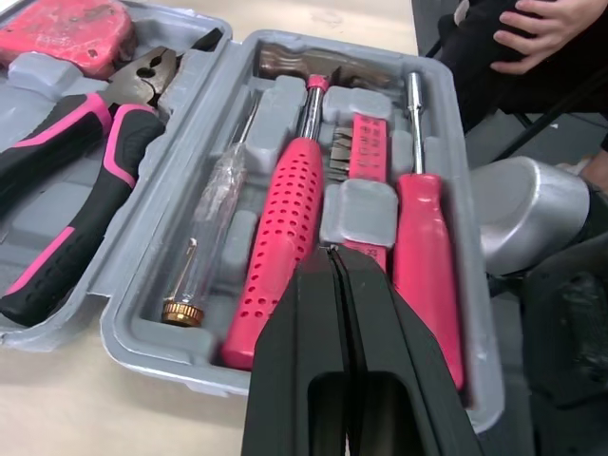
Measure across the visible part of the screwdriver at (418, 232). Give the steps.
Actual span ≈ 2.0 cm
Edge pixels: (396, 236), (447, 229)
Span in pixels = sqrt((447 - 396)^2 + (236 - 229)^2) = 51 px
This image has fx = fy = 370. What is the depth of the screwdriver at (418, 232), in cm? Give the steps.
Distance from the camera = focal length * actual span / span in pixels = 370 * 2.0 / 51 = 14.5 cm
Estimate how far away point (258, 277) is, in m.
0.12
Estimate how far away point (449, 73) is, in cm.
21.0
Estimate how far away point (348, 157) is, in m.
0.17
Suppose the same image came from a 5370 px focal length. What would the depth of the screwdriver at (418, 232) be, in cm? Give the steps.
Distance from the camera = focal length * actual span / span in pixels = 5370 * 2.0 / 51 = 210.6 cm
